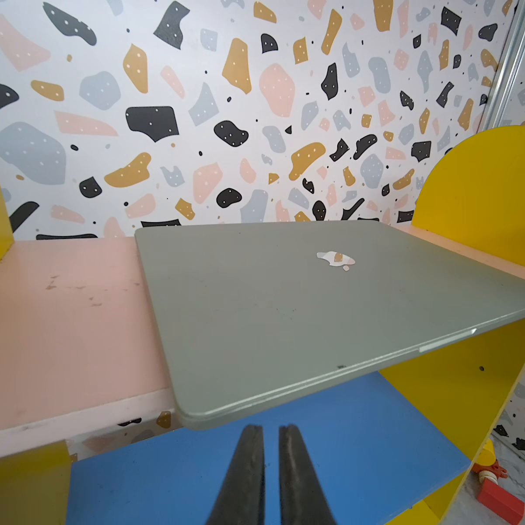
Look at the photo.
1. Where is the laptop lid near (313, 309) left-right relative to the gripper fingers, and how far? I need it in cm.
right 2.3 cm
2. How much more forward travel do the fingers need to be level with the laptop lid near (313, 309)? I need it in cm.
8.3 cm
